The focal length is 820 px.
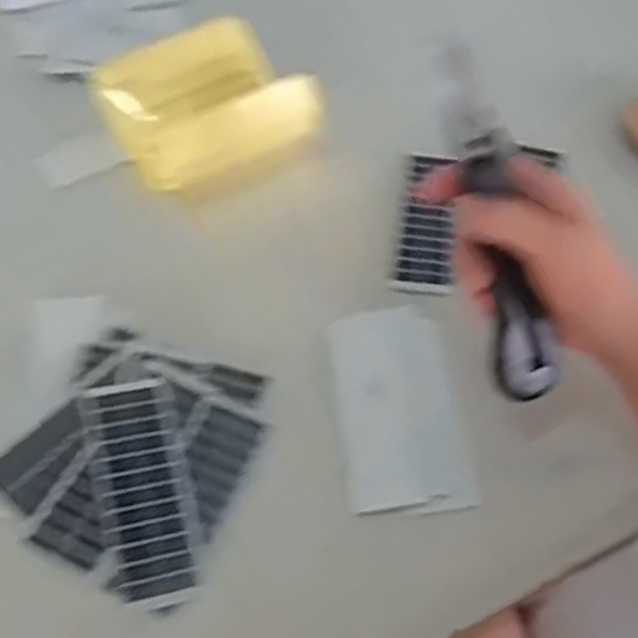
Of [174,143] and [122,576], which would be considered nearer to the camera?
[122,576]

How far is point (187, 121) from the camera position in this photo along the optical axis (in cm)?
58.9

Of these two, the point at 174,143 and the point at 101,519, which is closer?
the point at 101,519

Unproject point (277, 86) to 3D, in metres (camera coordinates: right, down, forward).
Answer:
(-0.027, -0.157, 0.588)

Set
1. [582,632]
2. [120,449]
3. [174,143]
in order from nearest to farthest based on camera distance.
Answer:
[582,632] → [120,449] → [174,143]

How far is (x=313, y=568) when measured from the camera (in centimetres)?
43.5

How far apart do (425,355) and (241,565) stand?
0.552ft

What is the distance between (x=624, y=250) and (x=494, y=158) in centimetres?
25.1

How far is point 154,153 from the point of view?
1.996 feet

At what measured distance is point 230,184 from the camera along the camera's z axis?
0.59m

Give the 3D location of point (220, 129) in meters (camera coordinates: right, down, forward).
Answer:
(-0.066, -0.128, 0.588)

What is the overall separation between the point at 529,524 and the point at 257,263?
265mm

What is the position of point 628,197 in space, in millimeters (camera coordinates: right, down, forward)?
(234, -91, 611)

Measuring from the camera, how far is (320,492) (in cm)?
45.9

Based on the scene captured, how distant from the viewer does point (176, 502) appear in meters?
0.46

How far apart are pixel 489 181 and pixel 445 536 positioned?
7.56 inches

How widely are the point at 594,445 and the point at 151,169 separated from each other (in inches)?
14.44

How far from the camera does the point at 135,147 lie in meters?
0.62

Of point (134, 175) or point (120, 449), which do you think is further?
point (134, 175)

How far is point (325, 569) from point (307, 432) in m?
0.09

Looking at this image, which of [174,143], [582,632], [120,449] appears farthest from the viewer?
[174,143]

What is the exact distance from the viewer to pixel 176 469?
0.47 metres

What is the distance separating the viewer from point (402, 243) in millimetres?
572
